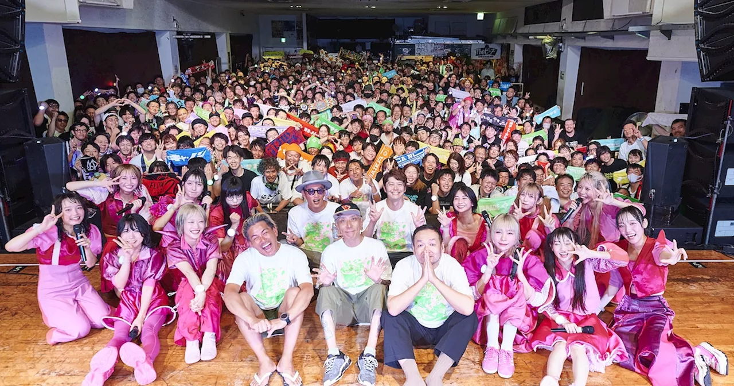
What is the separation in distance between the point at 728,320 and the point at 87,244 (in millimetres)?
4626

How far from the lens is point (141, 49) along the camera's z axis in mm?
11180

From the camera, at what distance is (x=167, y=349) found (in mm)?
3312

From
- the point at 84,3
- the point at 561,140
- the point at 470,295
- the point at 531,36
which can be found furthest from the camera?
the point at 531,36

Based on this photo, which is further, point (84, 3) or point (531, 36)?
point (531, 36)

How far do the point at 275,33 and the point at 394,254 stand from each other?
20.2 meters

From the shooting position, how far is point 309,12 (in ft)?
69.6

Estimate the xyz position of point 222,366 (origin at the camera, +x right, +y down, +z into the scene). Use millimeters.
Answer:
(-933, 1118, 3154)

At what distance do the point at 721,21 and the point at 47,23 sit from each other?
8.85 meters

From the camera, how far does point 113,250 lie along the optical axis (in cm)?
336

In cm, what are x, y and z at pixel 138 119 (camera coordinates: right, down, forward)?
(-353, -113, 753)

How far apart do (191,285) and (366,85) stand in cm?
833

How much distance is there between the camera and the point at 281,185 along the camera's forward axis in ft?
16.4

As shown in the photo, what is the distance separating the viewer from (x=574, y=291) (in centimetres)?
314

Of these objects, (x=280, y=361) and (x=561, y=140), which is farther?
(x=561, y=140)

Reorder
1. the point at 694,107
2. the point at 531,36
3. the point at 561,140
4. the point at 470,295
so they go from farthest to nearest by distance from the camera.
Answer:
1. the point at 531,36
2. the point at 561,140
3. the point at 694,107
4. the point at 470,295

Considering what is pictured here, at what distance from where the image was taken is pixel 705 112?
469 cm

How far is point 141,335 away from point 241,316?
31.8 inches

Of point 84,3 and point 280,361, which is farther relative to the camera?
point 84,3

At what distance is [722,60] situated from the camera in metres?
4.37

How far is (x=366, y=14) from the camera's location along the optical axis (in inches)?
823

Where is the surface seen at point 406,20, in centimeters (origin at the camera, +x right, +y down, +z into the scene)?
(194, -836, 2373)

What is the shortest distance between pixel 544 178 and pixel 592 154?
3.26ft
